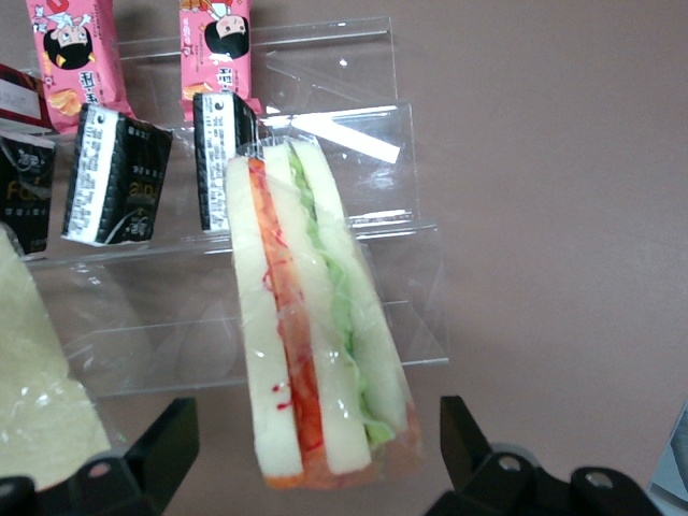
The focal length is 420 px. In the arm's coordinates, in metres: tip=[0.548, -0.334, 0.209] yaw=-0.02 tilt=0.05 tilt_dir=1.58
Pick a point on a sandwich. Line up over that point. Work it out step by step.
Sandwich: at (335, 424)
Spot straight below the gripper: (322, 400)
Error right in the image ≈ 0.006 m
Error up in the image ≈ 0.007 m (measured in the arm's xy plane; from this camera angle, the point appears below the landing spot)
Image right, in the arm's axes = (cos(yaw), sin(yaw)) = (cos(-0.02), sin(-0.02)) = (1.000, -0.020)
Image up, in the arm's axes = (-sin(yaw), cos(yaw)) = (0.020, 1.000)
Move = error right * image right + error up * image up = 0.006 * (1.000, -0.020) + 0.007 * (0.020, 1.000) = (0.006, 0.007) m
Target = tip + move = (0.548, -0.334) + (0.006, 0.007) = (0.554, -0.327) m
Distance to move = sqrt(0.006^2 + 0.007^2) = 0.009 m
Already lined up (within 0.02 m)? 0.009 < 0.02, so yes
